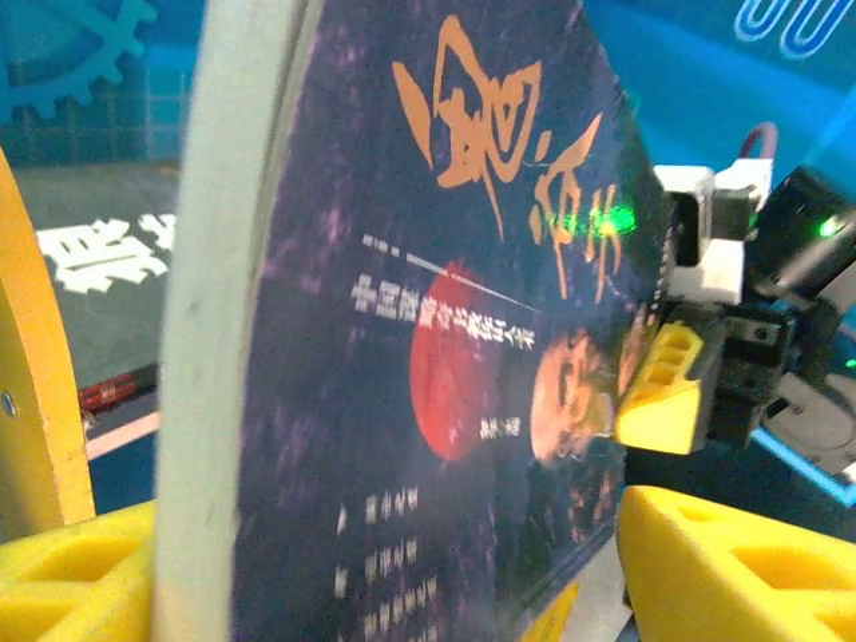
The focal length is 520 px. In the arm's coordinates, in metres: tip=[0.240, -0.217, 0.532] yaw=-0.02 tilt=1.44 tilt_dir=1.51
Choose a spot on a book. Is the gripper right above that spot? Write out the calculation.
Book: at (420, 261)
Spot straight below the gripper: (430, 519)
Gap right in the image ≈ -0.015 m
Gap up in the image ≈ 0.018 m
Image right, in the arm's axes = (cos(yaw), sin(yaw)) = (cos(-0.02), sin(-0.02)) = (1.000, -0.020)
Image up, in the arm's axes = (-sin(yaw), cos(yaw)) = (0.020, 1.000)
Move = gap right × image right + gap up × image up = -0.015 × (1.000, -0.020) + 0.018 × (0.020, 1.000) = (-0.015, 0.018) m
Target = tip + move = (0.240, -0.217) + (-0.015, 0.018) = (0.225, -0.199) m
Distance to move = √((-0.015)² + 0.018²) = 0.023 m
Lined up (within 0.02 m)? 0.023 ≥ 0.02, so no
